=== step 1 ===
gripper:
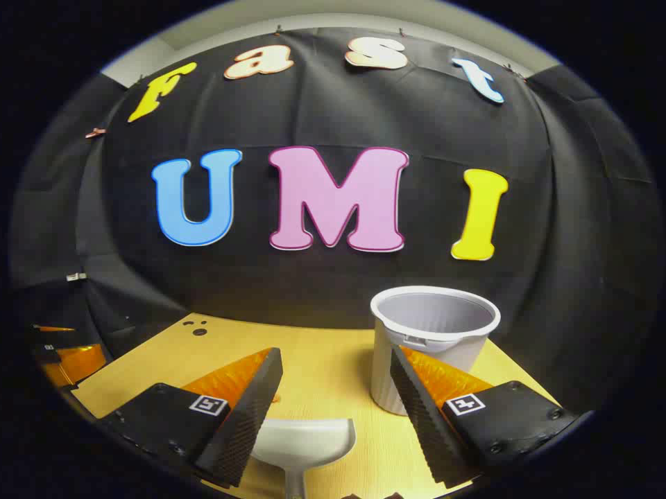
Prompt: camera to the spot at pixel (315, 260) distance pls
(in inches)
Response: around 23.2 in

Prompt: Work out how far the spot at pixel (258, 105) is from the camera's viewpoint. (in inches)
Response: around 18.2 in

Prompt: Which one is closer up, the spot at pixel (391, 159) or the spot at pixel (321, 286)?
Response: the spot at pixel (391, 159)

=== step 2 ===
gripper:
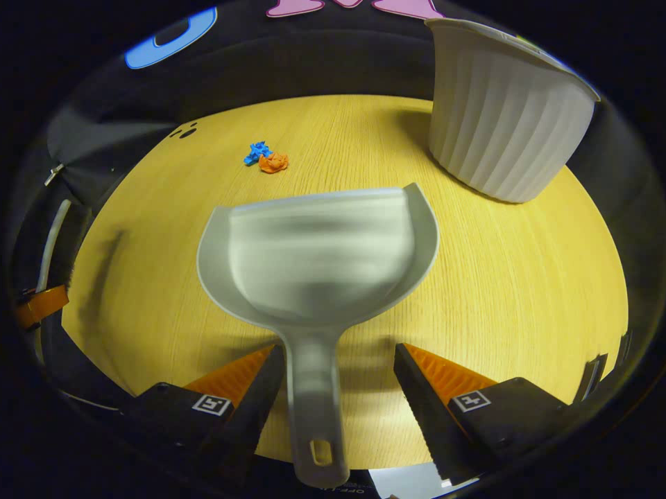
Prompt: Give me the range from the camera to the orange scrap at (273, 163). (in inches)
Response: around 10.0 in

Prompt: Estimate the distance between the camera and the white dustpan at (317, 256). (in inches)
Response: around 7.6 in

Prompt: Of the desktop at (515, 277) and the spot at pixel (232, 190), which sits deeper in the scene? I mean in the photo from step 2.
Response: the spot at pixel (232, 190)

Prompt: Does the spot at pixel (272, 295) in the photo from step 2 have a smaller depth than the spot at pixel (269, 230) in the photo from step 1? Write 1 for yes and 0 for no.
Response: 1

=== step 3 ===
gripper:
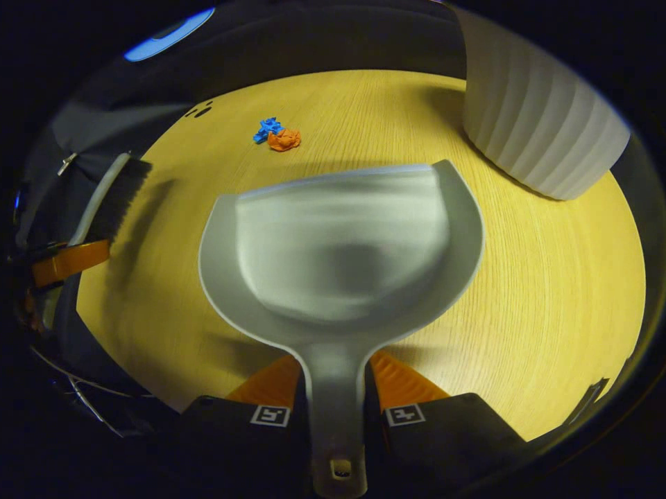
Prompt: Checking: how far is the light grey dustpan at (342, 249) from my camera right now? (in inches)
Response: around 6.7 in

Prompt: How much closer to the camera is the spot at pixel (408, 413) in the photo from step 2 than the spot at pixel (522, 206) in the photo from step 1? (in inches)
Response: 14.8 in

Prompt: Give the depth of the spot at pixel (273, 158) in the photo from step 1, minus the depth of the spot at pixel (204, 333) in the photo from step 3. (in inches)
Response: 13.5 in

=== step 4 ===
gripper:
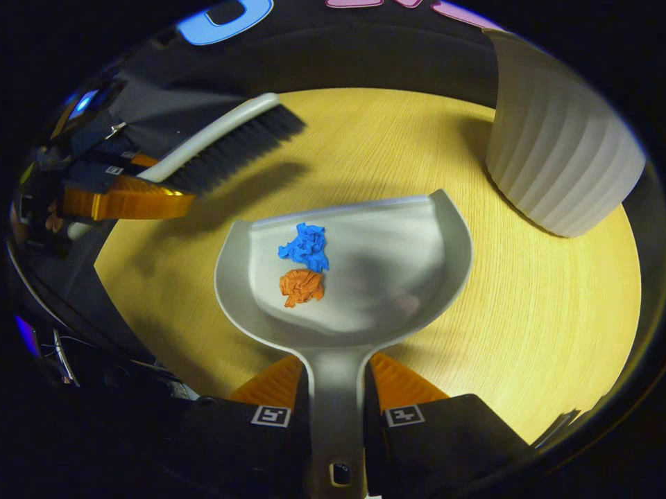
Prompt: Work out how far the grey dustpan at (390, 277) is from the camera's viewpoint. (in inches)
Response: around 6.3 in

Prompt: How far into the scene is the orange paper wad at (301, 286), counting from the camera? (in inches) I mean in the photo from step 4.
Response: around 6.7 in

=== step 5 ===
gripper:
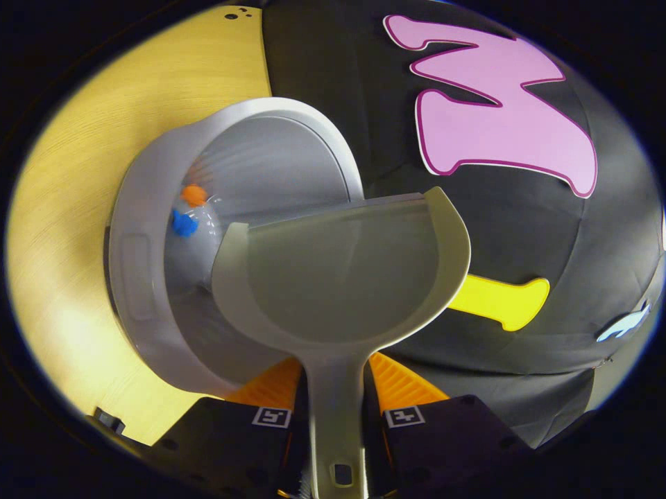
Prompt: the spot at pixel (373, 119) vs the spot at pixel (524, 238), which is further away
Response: the spot at pixel (373, 119)

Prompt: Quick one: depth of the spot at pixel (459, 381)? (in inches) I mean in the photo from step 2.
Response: around 3.2 in

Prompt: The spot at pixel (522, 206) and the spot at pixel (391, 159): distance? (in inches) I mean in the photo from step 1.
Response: around 18.1 in

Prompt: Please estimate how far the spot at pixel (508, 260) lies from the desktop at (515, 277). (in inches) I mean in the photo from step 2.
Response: around 0.9 in

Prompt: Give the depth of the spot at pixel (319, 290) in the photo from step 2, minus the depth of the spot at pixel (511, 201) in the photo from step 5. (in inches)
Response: -2.9 in

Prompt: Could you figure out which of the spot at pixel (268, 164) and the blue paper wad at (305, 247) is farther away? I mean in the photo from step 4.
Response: the spot at pixel (268, 164)

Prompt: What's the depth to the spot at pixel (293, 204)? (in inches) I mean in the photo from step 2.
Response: around 8.1 in

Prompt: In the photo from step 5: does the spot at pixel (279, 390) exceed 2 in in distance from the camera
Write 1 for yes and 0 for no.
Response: 1

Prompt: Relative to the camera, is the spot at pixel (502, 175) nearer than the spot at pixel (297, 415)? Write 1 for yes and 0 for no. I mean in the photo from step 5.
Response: 0

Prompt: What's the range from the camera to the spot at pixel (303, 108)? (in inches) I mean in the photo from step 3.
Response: around 10.6 in

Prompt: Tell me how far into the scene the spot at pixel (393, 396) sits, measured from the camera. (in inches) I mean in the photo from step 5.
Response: around 3.0 in

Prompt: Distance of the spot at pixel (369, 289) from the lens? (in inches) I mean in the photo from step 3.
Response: around 6.1 in

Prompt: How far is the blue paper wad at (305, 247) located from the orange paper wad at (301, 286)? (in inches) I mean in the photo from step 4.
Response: around 1.4 in

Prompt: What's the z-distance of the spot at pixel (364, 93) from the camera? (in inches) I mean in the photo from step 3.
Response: around 10.5 in

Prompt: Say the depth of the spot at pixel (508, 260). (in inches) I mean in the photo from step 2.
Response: around 7.0 in

